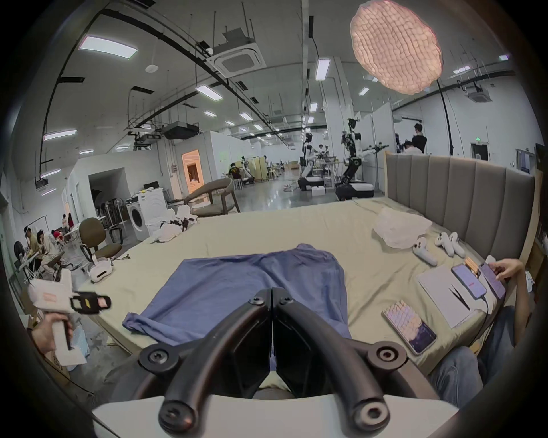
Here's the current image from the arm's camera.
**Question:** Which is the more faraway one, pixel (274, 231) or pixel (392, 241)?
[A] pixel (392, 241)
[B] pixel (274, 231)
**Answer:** [B]

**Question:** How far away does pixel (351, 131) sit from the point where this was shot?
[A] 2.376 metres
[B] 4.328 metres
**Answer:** [A]

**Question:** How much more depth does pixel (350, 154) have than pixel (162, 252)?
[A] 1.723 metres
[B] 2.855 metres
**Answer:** [A]

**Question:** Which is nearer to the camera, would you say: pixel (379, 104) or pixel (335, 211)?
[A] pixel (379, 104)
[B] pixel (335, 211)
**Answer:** [B]

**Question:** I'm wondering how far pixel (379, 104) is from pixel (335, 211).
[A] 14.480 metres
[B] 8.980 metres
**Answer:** [B]

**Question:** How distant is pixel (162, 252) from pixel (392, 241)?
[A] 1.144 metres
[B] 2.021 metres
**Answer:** [A]

